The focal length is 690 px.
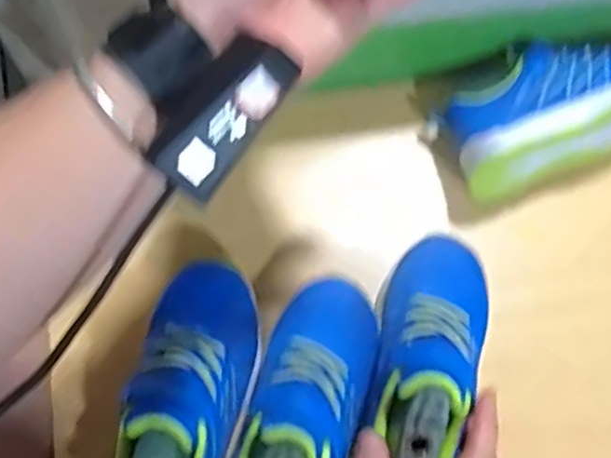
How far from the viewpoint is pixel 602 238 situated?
0.573 m

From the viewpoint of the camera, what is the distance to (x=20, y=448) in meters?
0.459

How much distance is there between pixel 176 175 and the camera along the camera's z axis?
0.273 metres

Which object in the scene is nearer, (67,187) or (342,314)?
(67,187)

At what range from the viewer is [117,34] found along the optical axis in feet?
1.008

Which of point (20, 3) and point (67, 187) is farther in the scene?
point (20, 3)

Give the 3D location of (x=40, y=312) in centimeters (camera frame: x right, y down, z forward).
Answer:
(-11.4, 3.6, 29.5)

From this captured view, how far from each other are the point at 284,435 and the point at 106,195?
0.187 metres

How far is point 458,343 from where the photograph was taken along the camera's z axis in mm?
457

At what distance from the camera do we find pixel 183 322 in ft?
1.541

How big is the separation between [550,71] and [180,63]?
35.3 cm

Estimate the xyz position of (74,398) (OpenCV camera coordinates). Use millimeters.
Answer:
(-165, 122, 490)

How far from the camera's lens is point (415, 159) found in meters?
0.594

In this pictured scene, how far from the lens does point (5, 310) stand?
280 millimetres

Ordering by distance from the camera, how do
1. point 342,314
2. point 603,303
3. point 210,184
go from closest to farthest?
point 210,184 → point 342,314 → point 603,303

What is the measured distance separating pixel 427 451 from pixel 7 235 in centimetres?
27.5

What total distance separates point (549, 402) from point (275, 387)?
0.229 meters

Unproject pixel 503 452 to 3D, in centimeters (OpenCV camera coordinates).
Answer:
(15.1, 17.1, 52.3)

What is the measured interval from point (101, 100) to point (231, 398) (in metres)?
0.235

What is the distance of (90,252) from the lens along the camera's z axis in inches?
11.72

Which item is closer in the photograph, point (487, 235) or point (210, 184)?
point (210, 184)

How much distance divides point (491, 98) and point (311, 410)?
0.284 m

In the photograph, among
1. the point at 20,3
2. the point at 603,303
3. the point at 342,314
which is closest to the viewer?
the point at 20,3
